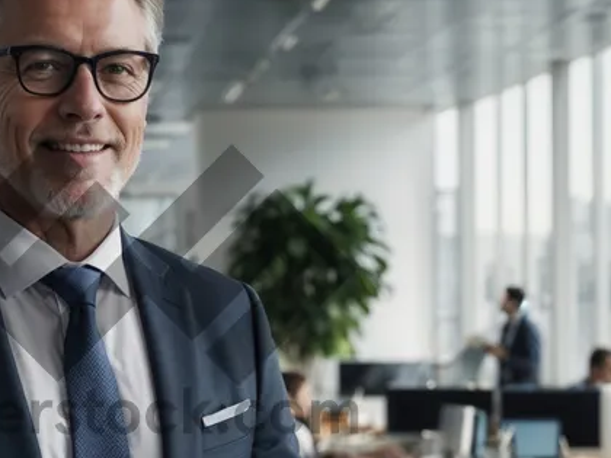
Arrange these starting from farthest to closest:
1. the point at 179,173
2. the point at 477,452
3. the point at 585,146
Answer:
1. the point at 179,173
2. the point at 585,146
3. the point at 477,452

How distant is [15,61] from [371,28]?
11.6 meters

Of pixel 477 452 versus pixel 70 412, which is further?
pixel 477 452

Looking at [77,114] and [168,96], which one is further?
[168,96]

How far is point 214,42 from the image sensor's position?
1355cm

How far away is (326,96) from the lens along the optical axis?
1788cm

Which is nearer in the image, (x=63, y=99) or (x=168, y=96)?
(x=63, y=99)

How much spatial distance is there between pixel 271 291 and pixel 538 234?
2.63 metres

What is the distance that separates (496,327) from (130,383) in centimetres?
1710

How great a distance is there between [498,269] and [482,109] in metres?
1.70

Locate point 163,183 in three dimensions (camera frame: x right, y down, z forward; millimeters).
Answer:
(-1215, -388, 15334)

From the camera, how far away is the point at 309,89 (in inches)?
674

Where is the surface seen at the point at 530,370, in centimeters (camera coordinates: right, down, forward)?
(167, 105, 1354)

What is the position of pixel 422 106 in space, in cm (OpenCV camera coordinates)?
(123, -129, 1915)

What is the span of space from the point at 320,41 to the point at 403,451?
430cm

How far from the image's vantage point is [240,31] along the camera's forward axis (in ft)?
42.4

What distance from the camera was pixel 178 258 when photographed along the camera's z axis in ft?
5.80

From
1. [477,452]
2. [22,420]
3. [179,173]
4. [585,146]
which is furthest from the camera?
[179,173]

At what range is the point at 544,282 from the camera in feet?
54.7

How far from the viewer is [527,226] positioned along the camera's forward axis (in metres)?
17.2

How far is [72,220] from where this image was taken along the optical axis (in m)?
1.61

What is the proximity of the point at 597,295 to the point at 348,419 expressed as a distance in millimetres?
2770

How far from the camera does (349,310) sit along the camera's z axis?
1774cm
